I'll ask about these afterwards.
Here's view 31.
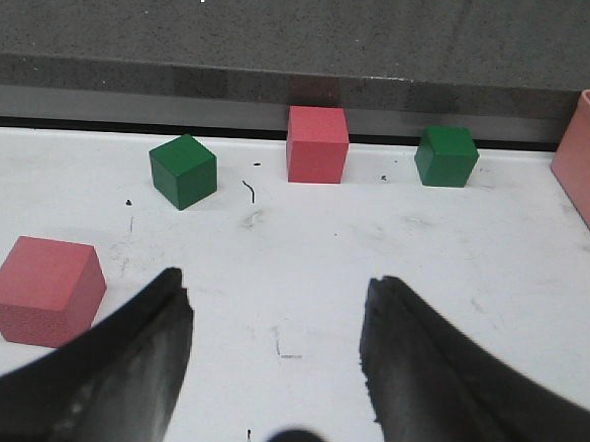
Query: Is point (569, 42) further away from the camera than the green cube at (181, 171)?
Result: yes
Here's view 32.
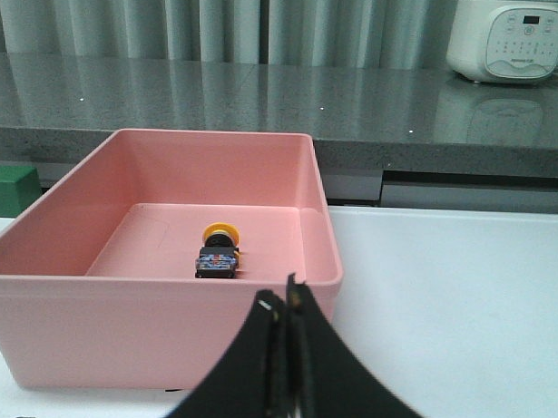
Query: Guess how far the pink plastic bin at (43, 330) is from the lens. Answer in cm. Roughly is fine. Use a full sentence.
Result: The camera sees the pink plastic bin at (43, 330) at a depth of 29 cm.
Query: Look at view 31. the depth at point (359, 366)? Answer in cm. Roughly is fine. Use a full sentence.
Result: The camera is separated from point (359, 366) by 41 cm.
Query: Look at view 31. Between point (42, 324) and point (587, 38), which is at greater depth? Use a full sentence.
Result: Comparing point (587, 38) and point (42, 324), the more distant object is point (587, 38).
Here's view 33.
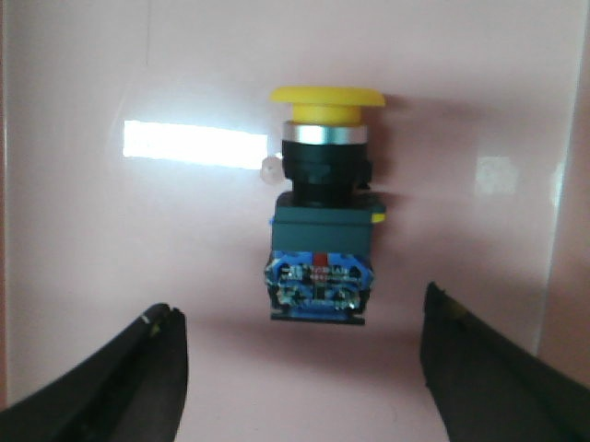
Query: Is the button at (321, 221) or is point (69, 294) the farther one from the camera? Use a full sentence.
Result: Of the button at (321, 221) and point (69, 294), the more distant from the viewpoint is point (69, 294).
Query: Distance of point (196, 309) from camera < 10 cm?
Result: no
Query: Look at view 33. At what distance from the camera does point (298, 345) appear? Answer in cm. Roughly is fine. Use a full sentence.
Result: From where the picture was taken, point (298, 345) is about 19 cm away.
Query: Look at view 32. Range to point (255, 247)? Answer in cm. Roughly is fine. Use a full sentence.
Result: The camera is separated from point (255, 247) by 50 cm.
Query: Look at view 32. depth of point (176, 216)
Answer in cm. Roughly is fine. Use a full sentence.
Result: From the look of it, point (176, 216) is 56 cm from the camera.
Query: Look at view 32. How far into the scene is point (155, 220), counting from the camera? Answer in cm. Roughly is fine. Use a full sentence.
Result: The estimated depth of point (155, 220) from the camera is 55 cm.
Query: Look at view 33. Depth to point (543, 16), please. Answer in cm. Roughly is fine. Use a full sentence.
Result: Seen from the camera, point (543, 16) lies at a depth of 17 cm.
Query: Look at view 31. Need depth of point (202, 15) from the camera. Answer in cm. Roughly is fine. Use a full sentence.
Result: Point (202, 15) has a depth from the camera of 58 cm.
